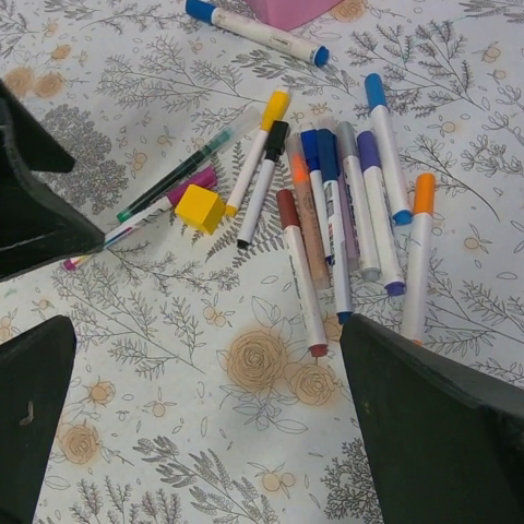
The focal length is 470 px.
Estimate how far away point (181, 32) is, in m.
0.43
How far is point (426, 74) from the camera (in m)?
0.36
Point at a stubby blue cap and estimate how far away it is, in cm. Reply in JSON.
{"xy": [373, 81], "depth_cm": 35.5}
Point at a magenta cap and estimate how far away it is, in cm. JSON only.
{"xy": [203, 179], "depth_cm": 36.8}
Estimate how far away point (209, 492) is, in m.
0.31
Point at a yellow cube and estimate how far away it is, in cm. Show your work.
Location: (200, 210)
Edge pixels: (182, 197), (221, 220)
Span in pixels = sqrt((221 - 182)^2 + (220 - 197)^2) = 45 px
Physical span ≈ 3.3 cm
Depth = focal length * physical span / span in pixels = 470 * 3.3 / 45 = 34.5 cm
